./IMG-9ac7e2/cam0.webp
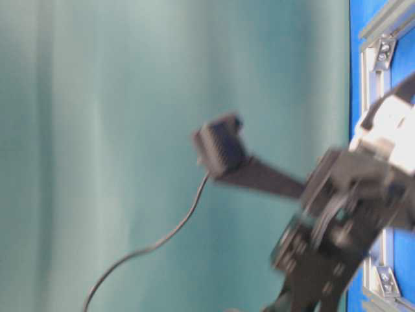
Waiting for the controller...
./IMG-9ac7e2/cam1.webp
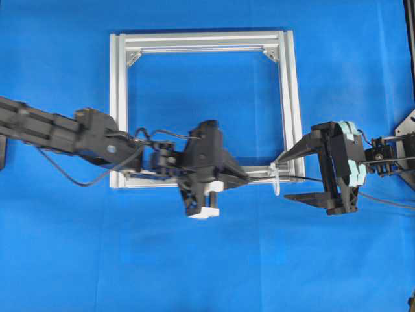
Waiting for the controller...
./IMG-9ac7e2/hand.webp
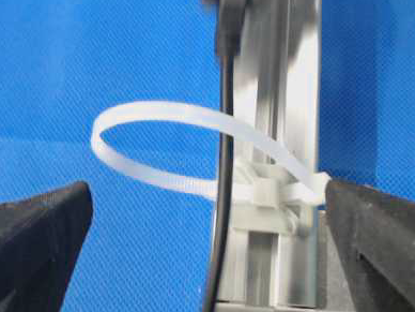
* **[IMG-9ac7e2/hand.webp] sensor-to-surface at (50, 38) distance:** 26.0cm
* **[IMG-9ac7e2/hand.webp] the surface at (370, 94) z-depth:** 24.3cm
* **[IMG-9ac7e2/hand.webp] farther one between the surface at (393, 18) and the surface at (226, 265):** the surface at (393, 18)
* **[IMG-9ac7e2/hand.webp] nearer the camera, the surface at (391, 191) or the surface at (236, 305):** the surface at (236, 305)
